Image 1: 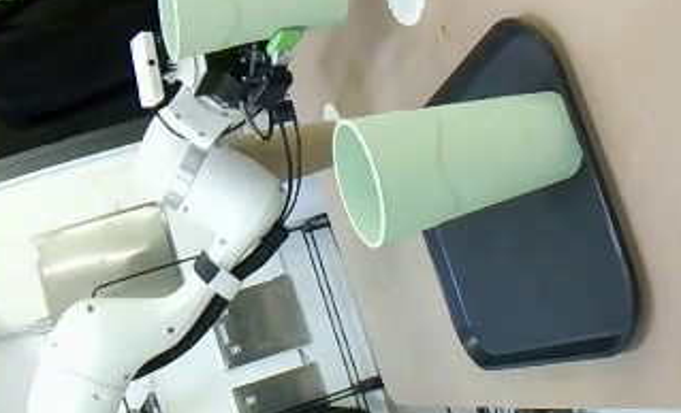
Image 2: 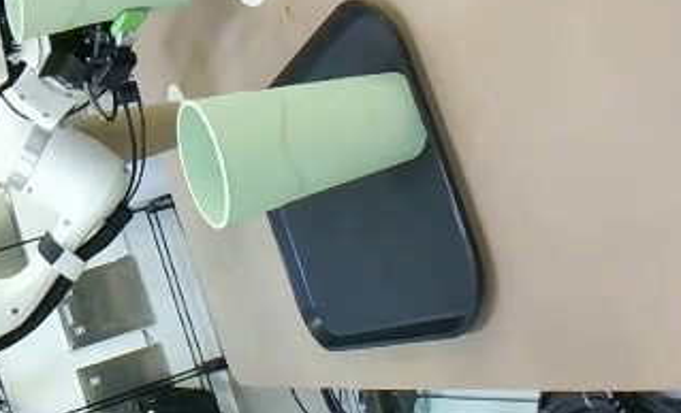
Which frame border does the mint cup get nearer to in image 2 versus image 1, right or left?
Left.
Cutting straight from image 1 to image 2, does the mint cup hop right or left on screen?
Left.
